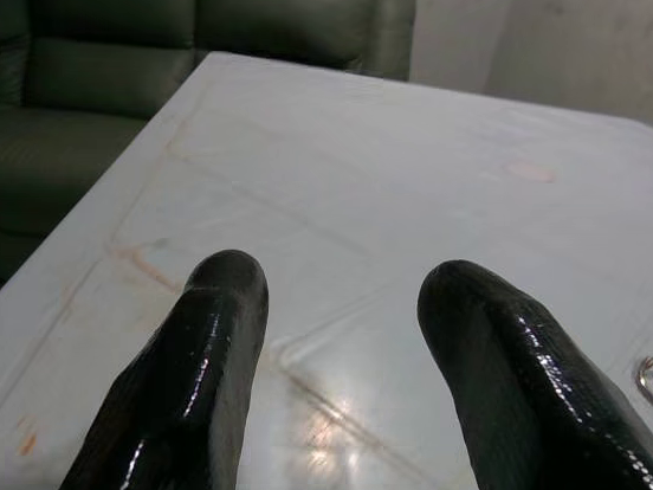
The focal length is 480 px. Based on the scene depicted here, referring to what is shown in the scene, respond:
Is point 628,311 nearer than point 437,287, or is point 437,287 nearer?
point 437,287

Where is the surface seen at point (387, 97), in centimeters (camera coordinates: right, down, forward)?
(9.5, -22.9, 74.6)

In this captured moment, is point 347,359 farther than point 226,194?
No

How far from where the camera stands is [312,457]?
0.570ft

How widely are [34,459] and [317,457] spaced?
0.312ft

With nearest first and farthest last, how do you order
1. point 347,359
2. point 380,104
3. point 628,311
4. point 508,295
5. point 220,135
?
point 508,295 → point 347,359 → point 628,311 → point 220,135 → point 380,104

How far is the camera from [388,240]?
0.325 m

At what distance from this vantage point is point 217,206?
1.080ft

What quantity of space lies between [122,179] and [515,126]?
0.584 metres

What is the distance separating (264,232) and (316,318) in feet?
0.290

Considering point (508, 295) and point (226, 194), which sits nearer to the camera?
point (508, 295)

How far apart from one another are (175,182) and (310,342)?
0.186 meters

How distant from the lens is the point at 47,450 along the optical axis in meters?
0.158

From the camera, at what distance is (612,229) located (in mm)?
411

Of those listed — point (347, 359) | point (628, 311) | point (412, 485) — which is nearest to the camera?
point (412, 485)

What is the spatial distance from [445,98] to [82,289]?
0.683 meters

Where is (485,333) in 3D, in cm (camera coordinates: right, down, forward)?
(2.6, 1.4, 7.8)

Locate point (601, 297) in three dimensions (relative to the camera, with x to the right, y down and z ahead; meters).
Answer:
(0.175, 0.034, 0.309)

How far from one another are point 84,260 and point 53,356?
7.2cm

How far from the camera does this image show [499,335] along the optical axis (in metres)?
0.073

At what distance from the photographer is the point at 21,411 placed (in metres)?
0.169

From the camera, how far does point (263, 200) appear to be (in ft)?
1.141

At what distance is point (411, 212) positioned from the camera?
0.371 metres
